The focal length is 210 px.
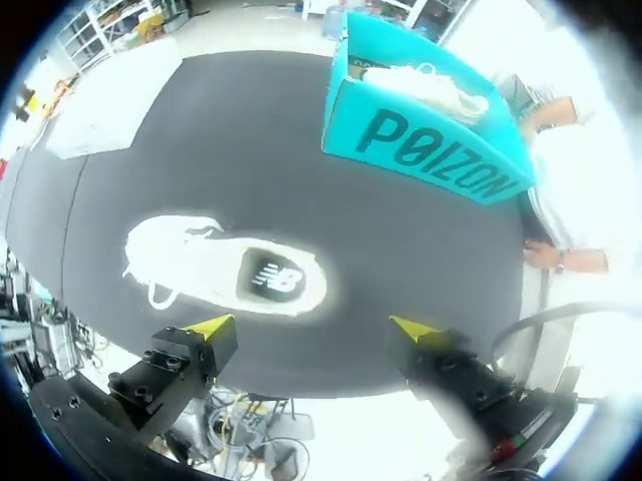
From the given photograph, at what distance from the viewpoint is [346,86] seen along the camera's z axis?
181mm

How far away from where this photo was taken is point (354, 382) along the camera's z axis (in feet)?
0.946

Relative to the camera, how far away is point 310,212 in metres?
0.310

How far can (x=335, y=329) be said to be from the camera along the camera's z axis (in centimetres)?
29.5

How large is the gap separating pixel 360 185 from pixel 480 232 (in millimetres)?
299

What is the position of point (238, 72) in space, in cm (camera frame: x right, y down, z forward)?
(-16.6, -37.1, 32.7)

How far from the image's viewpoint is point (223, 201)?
29.4cm

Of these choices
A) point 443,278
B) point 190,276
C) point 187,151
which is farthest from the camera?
point 443,278

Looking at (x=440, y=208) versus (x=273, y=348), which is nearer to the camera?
(x=273, y=348)

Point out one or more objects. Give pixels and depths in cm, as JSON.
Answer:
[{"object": "dark insole", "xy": [272, 282], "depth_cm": 25.5}]

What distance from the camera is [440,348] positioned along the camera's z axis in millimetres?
67

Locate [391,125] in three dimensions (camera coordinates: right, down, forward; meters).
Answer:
(0.098, -0.150, 0.228)

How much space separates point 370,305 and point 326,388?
0.155 meters

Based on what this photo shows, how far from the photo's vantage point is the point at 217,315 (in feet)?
0.896

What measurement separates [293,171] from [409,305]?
0.936 feet

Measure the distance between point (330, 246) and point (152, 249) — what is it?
24.2 cm

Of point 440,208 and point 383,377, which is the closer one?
point 383,377

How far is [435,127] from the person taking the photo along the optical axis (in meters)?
0.207
